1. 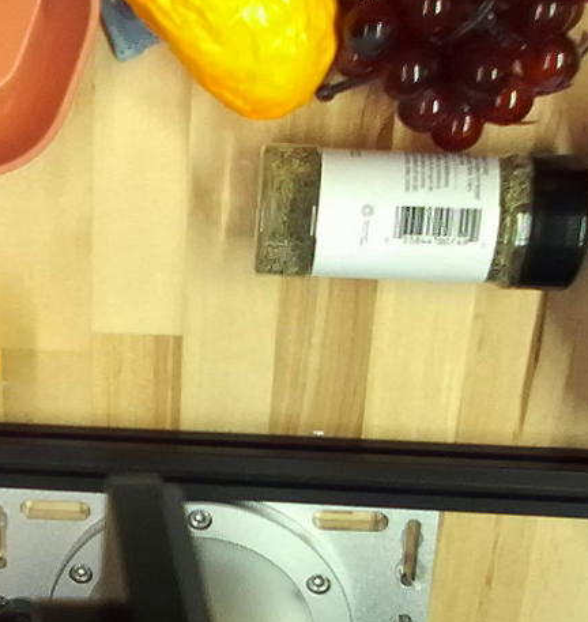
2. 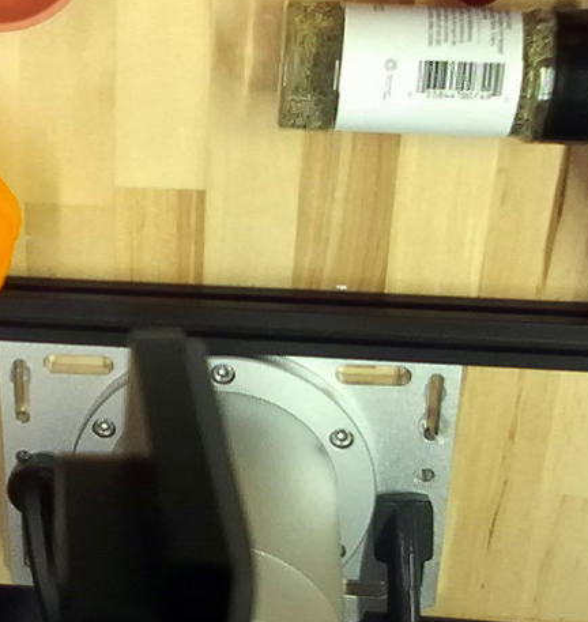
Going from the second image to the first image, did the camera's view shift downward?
no
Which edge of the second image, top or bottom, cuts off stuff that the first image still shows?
top
